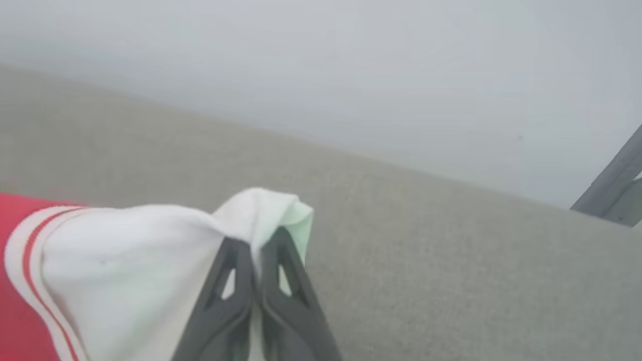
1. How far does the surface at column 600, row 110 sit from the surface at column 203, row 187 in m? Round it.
approximately 0.41 m
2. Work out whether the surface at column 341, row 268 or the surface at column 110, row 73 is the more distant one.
the surface at column 110, row 73
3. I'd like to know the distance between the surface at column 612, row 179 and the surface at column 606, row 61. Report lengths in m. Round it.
approximately 0.19 m
